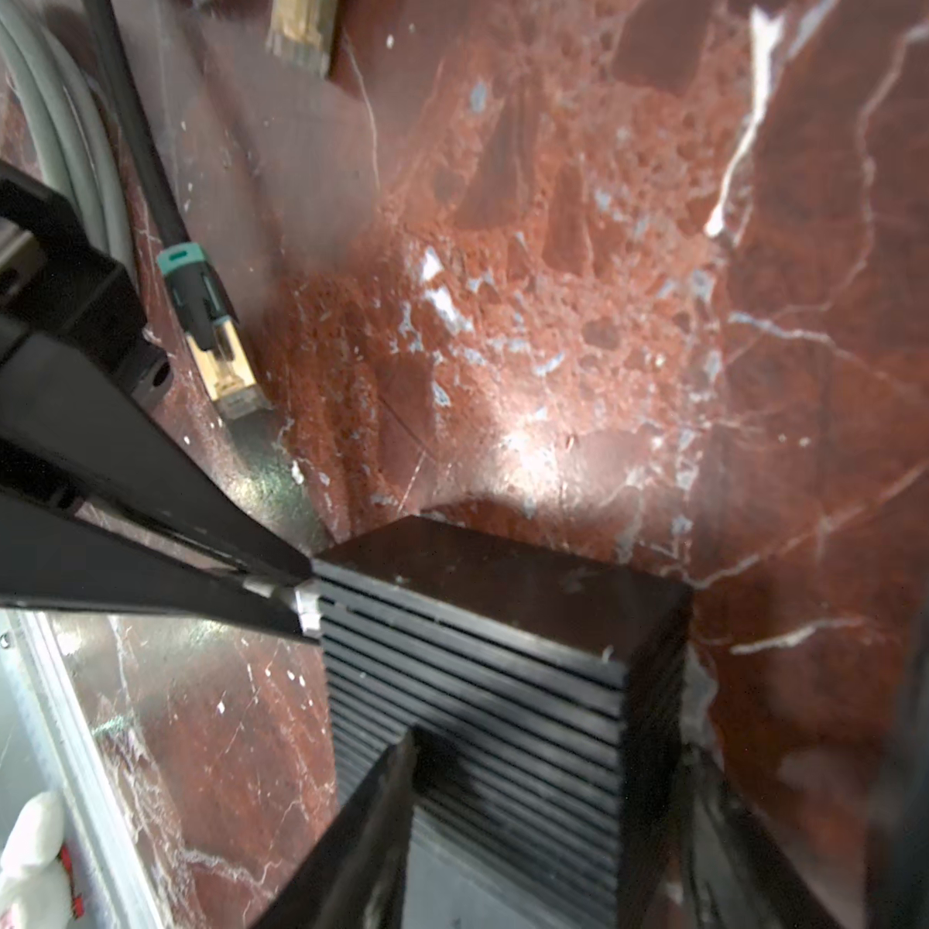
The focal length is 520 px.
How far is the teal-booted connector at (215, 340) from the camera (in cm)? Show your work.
Actual span ≈ 4.4 cm
Opposite edges: (178, 244), (244, 414)
Span in the image = √((244 − 178)² + (414 − 244)²) = 182 px
Depth = focal length × actual span / span in the image = 520 × 4.4 / 182 = 12.6 cm
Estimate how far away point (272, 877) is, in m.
0.202
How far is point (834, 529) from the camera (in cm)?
7.7
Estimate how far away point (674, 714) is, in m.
0.090
